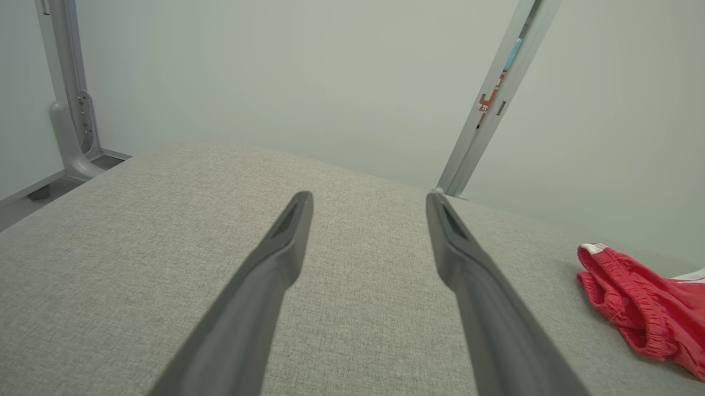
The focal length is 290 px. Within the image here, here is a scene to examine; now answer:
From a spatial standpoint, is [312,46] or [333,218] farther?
[312,46]

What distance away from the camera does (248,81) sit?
68.7 cm

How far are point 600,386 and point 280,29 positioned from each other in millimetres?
758

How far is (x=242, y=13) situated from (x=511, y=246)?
2.295 ft

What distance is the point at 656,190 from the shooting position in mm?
700

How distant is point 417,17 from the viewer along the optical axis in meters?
0.573

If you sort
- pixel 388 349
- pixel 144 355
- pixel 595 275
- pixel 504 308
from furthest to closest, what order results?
pixel 595 275
pixel 388 349
pixel 144 355
pixel 504 308

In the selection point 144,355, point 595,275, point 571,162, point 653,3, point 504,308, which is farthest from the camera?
point 571,162

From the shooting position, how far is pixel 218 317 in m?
0.062

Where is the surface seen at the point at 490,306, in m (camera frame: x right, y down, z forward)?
(0.031, 0.024, 0.063)

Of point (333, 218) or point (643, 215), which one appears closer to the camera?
point (333, 218)

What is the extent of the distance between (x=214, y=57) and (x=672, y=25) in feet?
3.329

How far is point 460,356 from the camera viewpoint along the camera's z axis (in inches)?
8.55

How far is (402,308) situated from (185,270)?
0.179 m

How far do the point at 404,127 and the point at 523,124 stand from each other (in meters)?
0.284

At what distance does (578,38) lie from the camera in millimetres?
555

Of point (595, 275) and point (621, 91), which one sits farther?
point (621, 91)

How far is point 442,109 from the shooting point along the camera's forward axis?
26.08 inches

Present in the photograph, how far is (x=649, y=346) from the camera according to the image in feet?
0.781

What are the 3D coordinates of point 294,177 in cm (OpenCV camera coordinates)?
(-7.5, -2.9, 38.3)

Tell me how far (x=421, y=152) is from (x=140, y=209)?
60.4cm

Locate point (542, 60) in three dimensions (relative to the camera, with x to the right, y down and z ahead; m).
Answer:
(0.419, -0.302, 0.585)

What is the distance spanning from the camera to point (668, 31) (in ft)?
1.714
